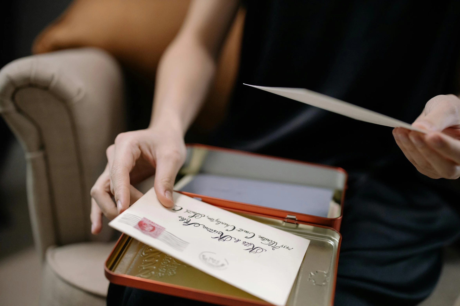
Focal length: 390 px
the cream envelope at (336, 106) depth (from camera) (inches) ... 13.0
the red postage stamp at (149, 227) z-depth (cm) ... 35.9
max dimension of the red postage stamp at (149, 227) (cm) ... 2.5
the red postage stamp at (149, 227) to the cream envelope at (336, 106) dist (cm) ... 20.0
